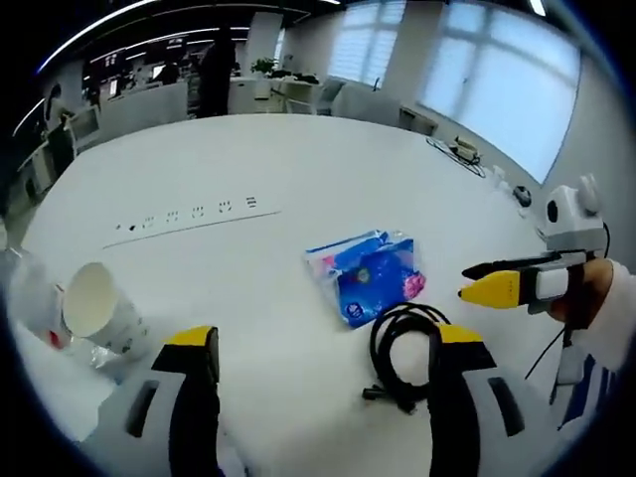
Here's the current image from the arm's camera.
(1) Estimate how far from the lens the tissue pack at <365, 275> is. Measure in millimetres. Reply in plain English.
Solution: The estimated depth of the tissue pack at <365, 275> from the camera is 229 mm.
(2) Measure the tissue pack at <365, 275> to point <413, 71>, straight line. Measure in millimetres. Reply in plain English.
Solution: Between the tissue pack at <365, 275> and point <413, 71>, the distance is 2862 mm.
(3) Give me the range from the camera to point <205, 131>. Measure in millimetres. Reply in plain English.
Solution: Measured from the camera, point <205, 131> is 493 mm away.
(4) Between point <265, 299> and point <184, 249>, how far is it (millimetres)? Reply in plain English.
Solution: Point <265, 299> lies at a distance from point <184, 249> of about 123 mm.
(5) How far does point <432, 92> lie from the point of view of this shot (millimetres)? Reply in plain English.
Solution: Along the camera's viewing axis, point <432, 92> is 1771 mm out.
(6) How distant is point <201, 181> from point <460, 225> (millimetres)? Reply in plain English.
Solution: From point <460, 225> to point <201, 181> it is 537 mm.
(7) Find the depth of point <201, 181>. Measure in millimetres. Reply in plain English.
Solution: The picture puts point <201, 181> at a depth of 318 mm.
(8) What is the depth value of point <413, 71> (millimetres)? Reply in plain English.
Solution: Seen from the camera, point <413, 71> lies at a depth of 1838 mm.
